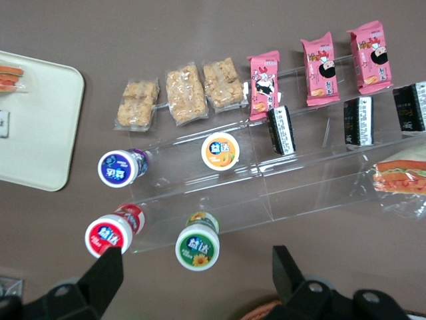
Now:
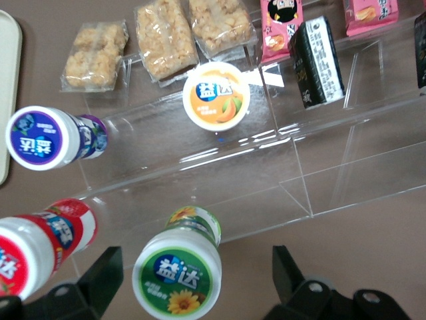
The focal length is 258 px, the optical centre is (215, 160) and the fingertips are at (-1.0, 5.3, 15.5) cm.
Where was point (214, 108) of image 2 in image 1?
[219, 158]
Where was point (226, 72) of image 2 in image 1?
[226, 138]
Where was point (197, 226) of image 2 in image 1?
[206, 223]
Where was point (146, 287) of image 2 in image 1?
[182, 252]
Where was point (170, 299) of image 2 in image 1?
[193, 258]
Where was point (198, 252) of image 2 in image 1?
[208, 236]
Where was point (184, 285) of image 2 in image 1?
[201, 251]
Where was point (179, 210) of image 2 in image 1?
[195, 214]
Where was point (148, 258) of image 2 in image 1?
[184, 238]
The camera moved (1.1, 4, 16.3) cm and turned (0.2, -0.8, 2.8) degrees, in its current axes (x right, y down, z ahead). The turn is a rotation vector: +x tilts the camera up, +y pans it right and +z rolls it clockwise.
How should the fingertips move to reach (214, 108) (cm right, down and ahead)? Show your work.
Same point in image 1: (219, 158)
Lens distortion: small
With the camera's turn undone = (219, 158) rotated by (-0.2, 0.8, -2.8) degrees = (223, 159)
Disparity in y = 159 - 108 = 51 px
Pixels from centre = 159 - 160 = -1 px
Depth = (focal length · move down - pixels from centre · move ahead) / disparity = (258 · 4 - (-1) · 16.3) / 51 = (1032 - (-16.3)) / 51 = 1048.3 / 51 = 20.6 cm
Right of the camera = (x - centre x) · depth / focal length = (214 - 215) · 20.6 / 258 = -0.1 cm
Down from the camera = (y - centre y) · depth / focal length = (108 - 160) · 20.6 / 258 = -4.2 cm
Offset = (right, down, depth) - fingertips = (-0.1, -4.2, 20.6) - (-1.0, 5.3, 15.5) = (0.9, -9.5, 5.1) cm
Between the fingers? no
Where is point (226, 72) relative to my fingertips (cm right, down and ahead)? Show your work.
Same point in image 1: (226, 138)
Lens distortion: small
With the camera's turn undone = (226, 138) rotated by (-0.2, 0.8, -2.8) degrees = (229, 138)
Disparity in y = 138 - 72 = 66 px
Pixels from centre = 138 - 160 = -22 px
Depth = (focal length · move down - pixels from centre · move ahead) / disparity = (258 · 4 - (-22) · 16.3) / 66 = (1032 - (-358.6)) / 66 = 1390.6 / 66 = 21.1 cm
Right of the camera = (x - centre x) · depth / focal length = (226 - 215) · 21.1 / 258 = 0.9 cm
Down from the camera = (y - centre y) · depth / focal length = (72 - 160) · 21.1 / 258 = -7.2 cm
Offset = (right, down, depth) - fingertips = (0.9, -7.2, 21.1) - (-1.0, 5.3, 15.5) = (1.9, -12.5, 5.6) cm
Between the fingers? no
